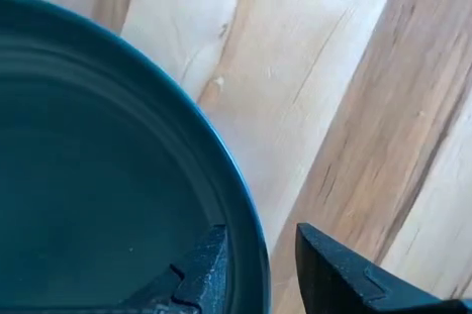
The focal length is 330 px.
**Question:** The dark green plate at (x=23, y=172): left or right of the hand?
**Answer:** Left.

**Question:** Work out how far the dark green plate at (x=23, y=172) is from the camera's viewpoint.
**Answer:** 14.4 cm.

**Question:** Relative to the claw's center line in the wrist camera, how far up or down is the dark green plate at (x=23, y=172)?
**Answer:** Up 1.0 cm.

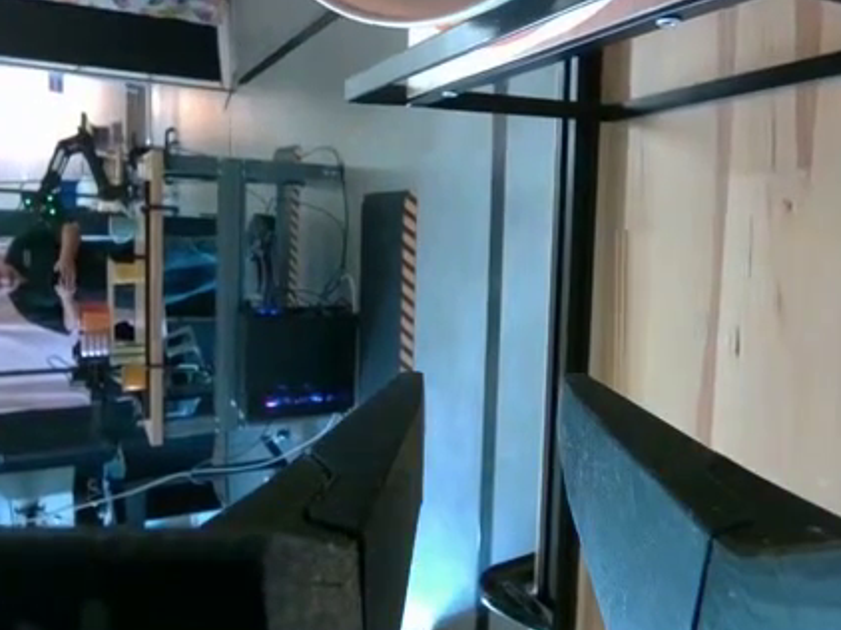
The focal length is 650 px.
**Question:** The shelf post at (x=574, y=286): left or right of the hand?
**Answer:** Right.

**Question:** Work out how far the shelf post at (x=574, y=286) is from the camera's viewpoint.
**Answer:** 42.2 cm.

